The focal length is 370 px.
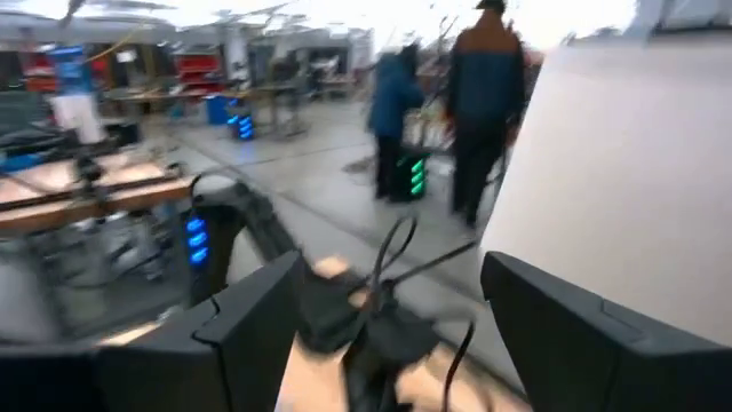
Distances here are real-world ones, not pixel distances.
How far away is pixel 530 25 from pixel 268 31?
14.137ft

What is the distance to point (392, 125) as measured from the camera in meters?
3.591

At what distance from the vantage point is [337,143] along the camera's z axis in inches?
237.92

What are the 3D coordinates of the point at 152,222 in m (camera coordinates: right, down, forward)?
(-1.411, 0.120, 2.469)

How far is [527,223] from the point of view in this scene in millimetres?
359

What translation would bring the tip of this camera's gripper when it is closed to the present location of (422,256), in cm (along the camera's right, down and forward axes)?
(43.4, 37.6, 270.6)

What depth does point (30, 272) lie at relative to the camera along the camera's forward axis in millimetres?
1539

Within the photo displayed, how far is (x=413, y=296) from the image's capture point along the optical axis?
2400 millimetres

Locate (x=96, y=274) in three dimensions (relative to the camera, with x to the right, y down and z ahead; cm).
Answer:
(-173.5, 45.1, 239.0)

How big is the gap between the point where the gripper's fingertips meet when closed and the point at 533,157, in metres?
0.297

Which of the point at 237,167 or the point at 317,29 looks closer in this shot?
the point at 237,167

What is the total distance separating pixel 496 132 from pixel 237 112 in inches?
184.32

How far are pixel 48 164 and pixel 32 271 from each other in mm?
879

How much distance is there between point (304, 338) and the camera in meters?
0.428

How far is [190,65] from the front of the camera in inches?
230.11

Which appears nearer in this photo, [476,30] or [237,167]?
[476,30]

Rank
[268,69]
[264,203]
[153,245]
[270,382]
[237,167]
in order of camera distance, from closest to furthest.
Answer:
1. [270,382]
2. [264,203]
3. [153,245]
4. [237,167]
5. [268,69]

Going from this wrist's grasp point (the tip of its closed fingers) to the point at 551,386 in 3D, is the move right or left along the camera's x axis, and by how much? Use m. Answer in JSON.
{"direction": "right", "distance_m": 0.028}

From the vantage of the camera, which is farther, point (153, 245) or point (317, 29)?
point (317, 29)

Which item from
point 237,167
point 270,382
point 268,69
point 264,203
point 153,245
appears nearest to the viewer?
point 270,382

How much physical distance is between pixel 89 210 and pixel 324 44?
17.811 ft

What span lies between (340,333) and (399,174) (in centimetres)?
348.3

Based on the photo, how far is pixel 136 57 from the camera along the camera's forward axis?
5409mm

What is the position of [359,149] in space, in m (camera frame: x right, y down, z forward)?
(-0.063, -0.846, 5.695)

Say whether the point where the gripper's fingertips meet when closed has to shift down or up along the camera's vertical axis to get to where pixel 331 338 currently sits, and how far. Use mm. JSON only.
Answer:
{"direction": "down", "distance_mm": 129}

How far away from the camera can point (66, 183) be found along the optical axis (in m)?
1.760

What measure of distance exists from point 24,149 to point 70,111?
793 mm
